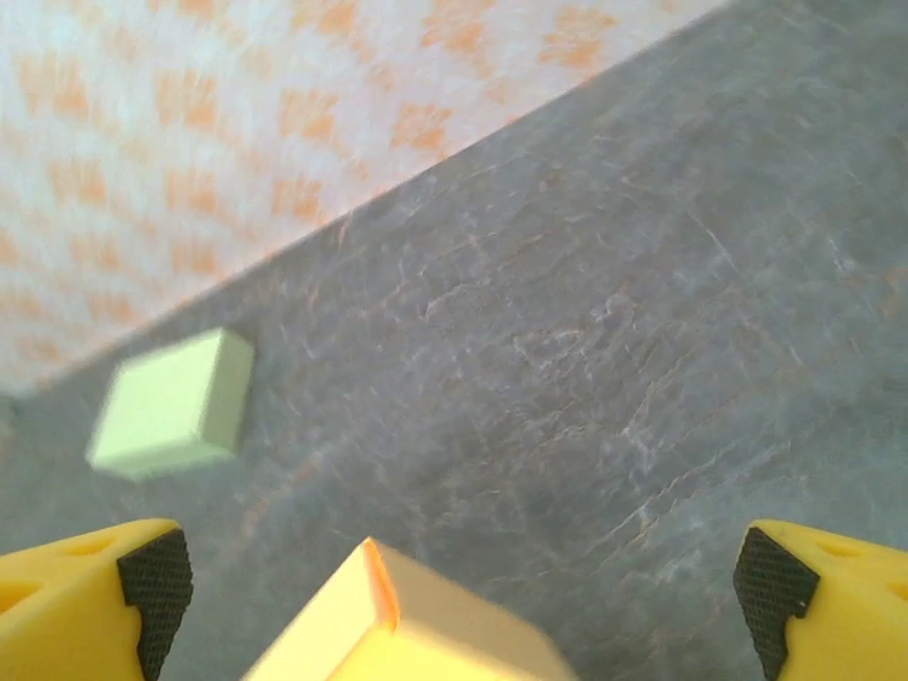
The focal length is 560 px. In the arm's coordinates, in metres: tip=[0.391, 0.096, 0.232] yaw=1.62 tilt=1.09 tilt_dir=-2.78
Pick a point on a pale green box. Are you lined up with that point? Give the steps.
Pale green box: pixel (172, 414)
Spot straight below the gripper: (702, 623)
Error right in the picture ≈ -0.379 m
Error up in the picture ≈ 0.170 m
Picture right, in the arm's axes = (cos(yaw), sin(yaw)) = (cos(1.62), sin(1.62)) = (-0.049, 0.999)
Picture up, in the arm's axes = (-sin(yaw), cos(yaw)) = (-0.999, -0.049)
Move = error right × picture right + error up × picture up = -0.379 × (-0.049, 0.999) + 0.170 × (-0.999, -0.049) = (-0.151, -0.387) m
New position = tip + move = (0.391, 0.096) + (-0.151, -0.387) = (0.240, -0.291) m
Distance to move = √((-0.151)² + (-0.387)²) = 0.415 m
Lined up (within 0.02 m)? 0.415 ≥ 0.02, so no
